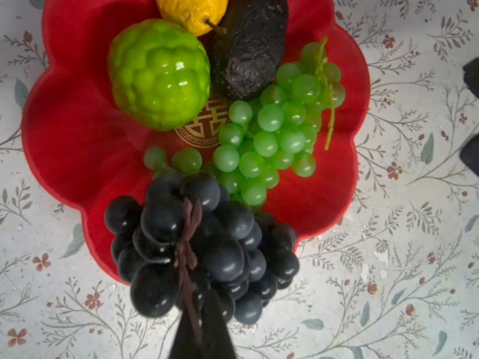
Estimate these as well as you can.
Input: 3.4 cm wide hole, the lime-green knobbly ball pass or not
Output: no
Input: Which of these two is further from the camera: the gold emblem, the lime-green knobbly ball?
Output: the gold emblem
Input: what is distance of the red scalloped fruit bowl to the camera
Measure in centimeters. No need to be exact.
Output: 21 cm
